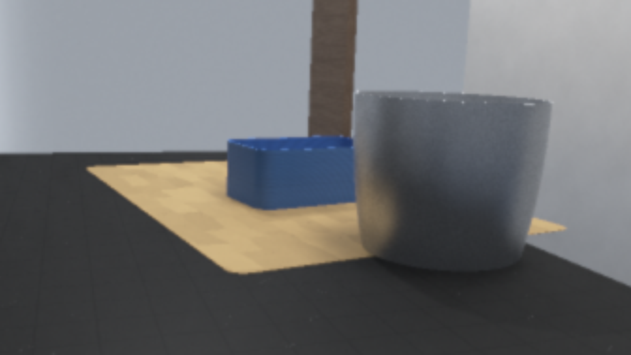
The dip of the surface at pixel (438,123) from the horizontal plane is 89°.
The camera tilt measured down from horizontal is 10°.
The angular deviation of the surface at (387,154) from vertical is 3°.
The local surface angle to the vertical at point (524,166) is 3°.
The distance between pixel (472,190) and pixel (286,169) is 28 centimeters.
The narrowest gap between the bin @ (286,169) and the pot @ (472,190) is 12 centimeters.
